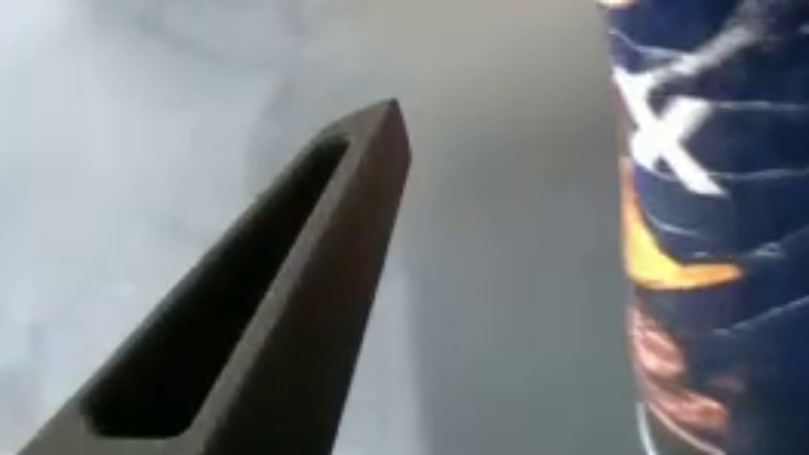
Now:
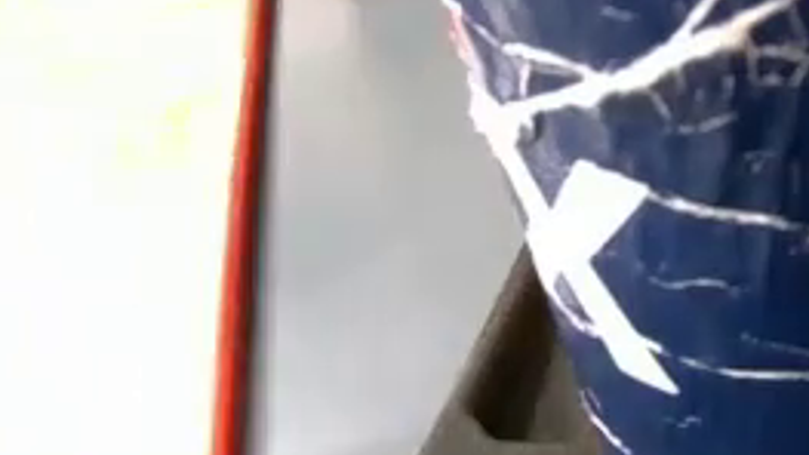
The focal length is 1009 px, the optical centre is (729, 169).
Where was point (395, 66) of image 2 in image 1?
[95, 43]
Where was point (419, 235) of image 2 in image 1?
[75, 197]
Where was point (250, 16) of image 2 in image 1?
out of view
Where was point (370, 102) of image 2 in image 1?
[61, 77]
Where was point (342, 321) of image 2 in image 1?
out of view
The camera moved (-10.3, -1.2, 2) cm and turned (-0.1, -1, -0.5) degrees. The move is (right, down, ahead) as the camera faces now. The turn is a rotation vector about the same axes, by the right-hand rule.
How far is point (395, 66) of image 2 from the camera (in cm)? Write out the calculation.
In image 1: (95, 43)
Lens distortion: small
Without the rotation = (95, 43) rotated by (0.1, 1, 0.5) degrees = (120, 37)
Disparity in x = 120 - 395 = -275 px
Pixels from centre = 120 - 729 = -609 px
Depth = (focal length * move right - pixels from centre * move ahead) / disparity = (1009 * (-10.3) - (-609) * 2) / (-275) = (-10392.7 - (-1218)) / (-275) = -9174.7 / (-275) = 33.4 cm
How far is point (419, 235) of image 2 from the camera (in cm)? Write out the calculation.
In image 1: (75, 197)
Lens distortion: small
Without the rotation = (75, 197) rotated by (0.1, 1, 0.5) degrees = (100, 189)
Disparity in x = 100 - 419 = -319 px
Pixels from centre = 100 - 729 = -629 px
Depth = (focal length * move right - pixels from centre * move ahead) / disparity = (1009 * (-10.3) - (-629) * 2) / (-319) = (-10392.7 - (-1258)) / (-319) = -9134.7 / (-319) = 28.6 cm
